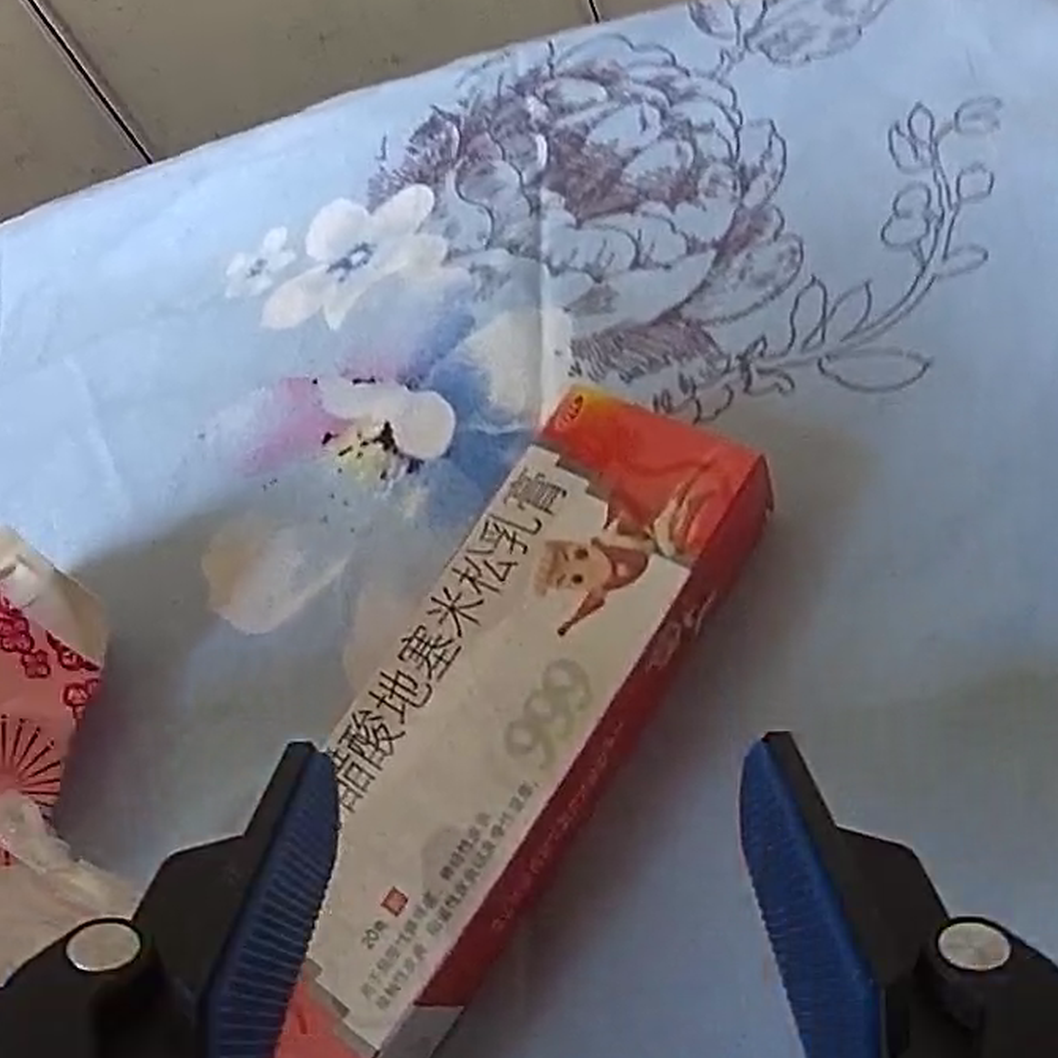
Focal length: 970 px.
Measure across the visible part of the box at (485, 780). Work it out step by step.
Physical size: about 4.1 cm
Edge pixels: (358, 700), (570, 834)
Size in the image = sqrt((570 - 358)^2 + (834 - 700)^2) = 251 px
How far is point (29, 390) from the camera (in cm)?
27.5
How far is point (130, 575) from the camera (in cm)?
22.1
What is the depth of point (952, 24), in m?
0.208
